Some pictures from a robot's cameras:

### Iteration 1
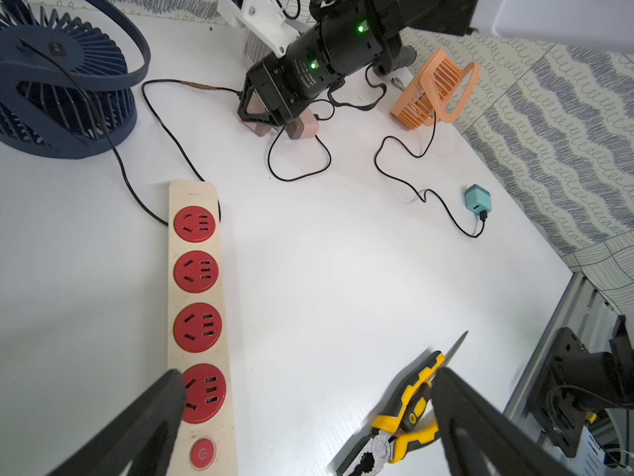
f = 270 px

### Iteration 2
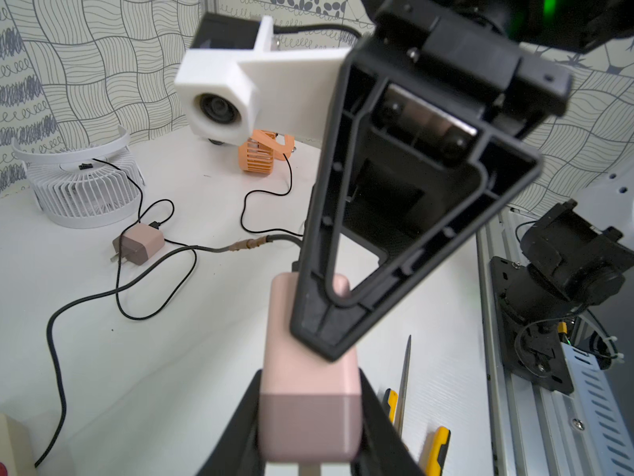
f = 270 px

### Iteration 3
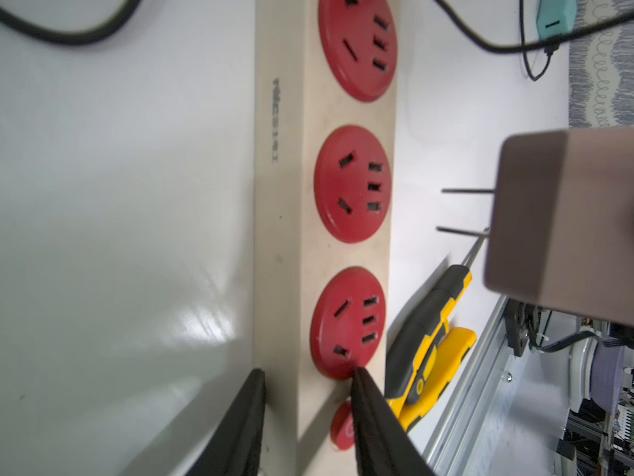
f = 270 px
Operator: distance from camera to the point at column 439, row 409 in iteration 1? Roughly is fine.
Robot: ~93 mm
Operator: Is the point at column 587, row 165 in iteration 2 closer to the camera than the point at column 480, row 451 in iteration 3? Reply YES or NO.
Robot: NO
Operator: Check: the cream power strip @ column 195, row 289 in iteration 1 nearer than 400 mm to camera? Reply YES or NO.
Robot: YES
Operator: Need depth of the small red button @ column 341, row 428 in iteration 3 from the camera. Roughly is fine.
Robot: ~91 mm
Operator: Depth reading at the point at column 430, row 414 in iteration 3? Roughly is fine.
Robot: ~202 mm
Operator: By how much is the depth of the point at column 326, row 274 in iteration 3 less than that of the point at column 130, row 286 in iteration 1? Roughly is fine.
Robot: 147 mm
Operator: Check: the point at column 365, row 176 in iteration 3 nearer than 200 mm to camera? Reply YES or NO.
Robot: YES
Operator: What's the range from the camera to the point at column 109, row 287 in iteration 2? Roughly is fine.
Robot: ~305 mm
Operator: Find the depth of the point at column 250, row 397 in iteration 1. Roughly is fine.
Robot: ~232 mm
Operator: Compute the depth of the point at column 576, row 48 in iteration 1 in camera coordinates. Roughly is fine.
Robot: ~490 mm
